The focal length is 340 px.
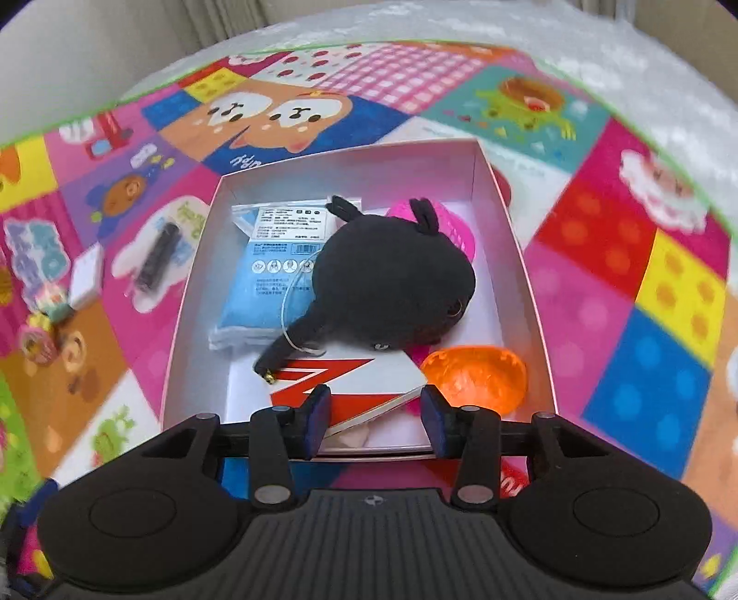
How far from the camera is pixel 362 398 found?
0.489 feet

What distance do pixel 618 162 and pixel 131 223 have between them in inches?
22.42

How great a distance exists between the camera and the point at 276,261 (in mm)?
204

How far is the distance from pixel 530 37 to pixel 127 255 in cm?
78.8

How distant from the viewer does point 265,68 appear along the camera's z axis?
0.511 m

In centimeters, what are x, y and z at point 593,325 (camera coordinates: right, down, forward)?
(14.8, 1.1, 20.0)

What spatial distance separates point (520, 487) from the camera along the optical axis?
0.526ft

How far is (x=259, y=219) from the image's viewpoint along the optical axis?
0.221 metres

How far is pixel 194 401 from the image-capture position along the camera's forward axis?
176 mm

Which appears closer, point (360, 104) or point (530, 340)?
point (530, 340)

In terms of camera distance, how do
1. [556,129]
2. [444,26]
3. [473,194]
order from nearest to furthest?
1. [473,194]
2. [556,129]
3. [444,26]

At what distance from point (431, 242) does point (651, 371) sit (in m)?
0.178

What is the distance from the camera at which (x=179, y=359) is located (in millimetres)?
169

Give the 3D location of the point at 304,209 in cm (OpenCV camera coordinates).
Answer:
(-4.9, -7.0, 23.1)

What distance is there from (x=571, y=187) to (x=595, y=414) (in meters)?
0.200

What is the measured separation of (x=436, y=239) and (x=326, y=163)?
0.370 ft

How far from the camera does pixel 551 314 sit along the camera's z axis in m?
0.210

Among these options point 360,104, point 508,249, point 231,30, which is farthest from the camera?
point 231,30

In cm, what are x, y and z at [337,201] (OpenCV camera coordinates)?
(-2.1, -6.2, 19.2)

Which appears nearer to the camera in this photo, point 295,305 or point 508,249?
point 508,249

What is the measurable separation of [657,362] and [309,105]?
46.8cm

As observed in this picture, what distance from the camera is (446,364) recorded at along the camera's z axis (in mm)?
182
